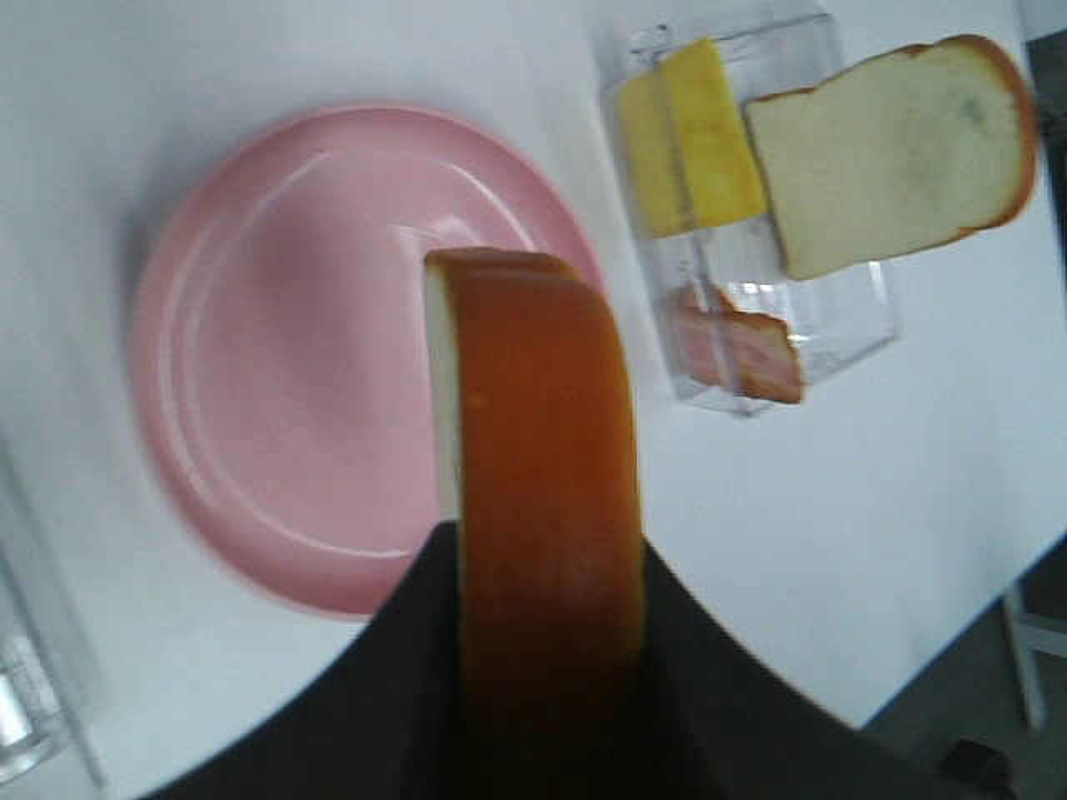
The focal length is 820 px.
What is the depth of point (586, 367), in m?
0.09
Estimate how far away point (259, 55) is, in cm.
33.9
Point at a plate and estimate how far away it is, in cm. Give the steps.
Pixel: (285, 384)
Opposite edges: (193, 529), (474, 127)
Apparent size = √((474 − 193)² + (529 − 127)²) = 490 px
Real size ≈ 19.6 cm
Distance = focal length × real size / apparent size = 820 × 19.6 / 490 = 32.8 cm
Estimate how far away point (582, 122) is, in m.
0.42
